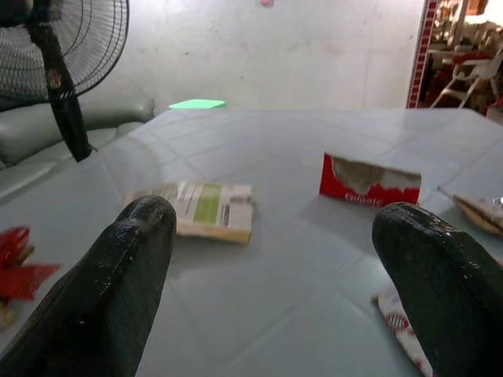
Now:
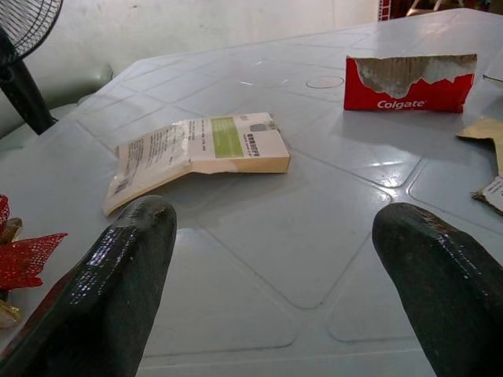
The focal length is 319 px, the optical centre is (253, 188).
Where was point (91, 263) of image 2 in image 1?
on the gripper
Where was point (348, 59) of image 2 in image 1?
[325, 155]
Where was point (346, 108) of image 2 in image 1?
[321, 193]
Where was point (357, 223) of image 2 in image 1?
[281, 299]
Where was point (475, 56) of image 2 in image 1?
[419, 175]
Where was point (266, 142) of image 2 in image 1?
[236, 215]
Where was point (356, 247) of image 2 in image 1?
[271, 319]
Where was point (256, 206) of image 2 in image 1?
[213, 268]
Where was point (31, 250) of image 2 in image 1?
[32, 274]
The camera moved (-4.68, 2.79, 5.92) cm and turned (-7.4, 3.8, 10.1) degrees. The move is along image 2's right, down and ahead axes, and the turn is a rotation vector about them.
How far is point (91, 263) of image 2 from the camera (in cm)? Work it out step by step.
Same point in image 1: it moves with the camera, so can't triangulate
Estimated depth ≈ 6.5 cm
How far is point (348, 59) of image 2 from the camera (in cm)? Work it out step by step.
Same point in image 1: (325, 155)
Lens distortion: small
Without the rotation = (325, 155) rotated by (7.4, -3.8, -10.1) degrees = (294, 103)
Disparity in x = 294 - 348 = -54 px
Pixels from centre = 294 - 253 = 41 px
Depth = (focal length × move right - pixels from centre × move ahead) / disparity = (319 × (-4.68) - 41 × 5.92) / (-54) = (-1492.92 - 242.72) / (-54) = -1735.64 / (-54) = 32.1 cm
